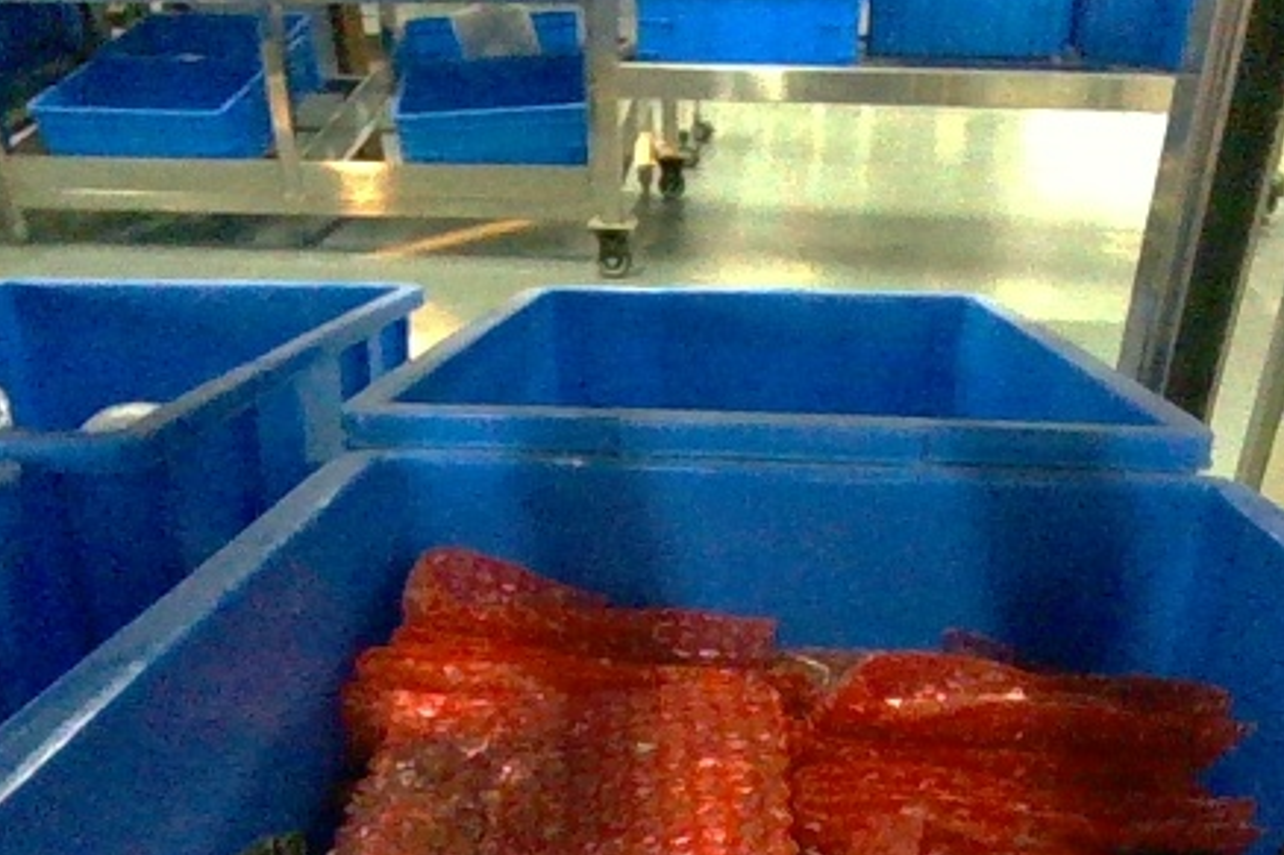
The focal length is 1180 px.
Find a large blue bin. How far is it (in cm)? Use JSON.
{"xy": [568, 351], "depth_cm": 89.1}
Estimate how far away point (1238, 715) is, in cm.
40.1
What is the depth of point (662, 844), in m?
0.337
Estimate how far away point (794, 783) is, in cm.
37.5
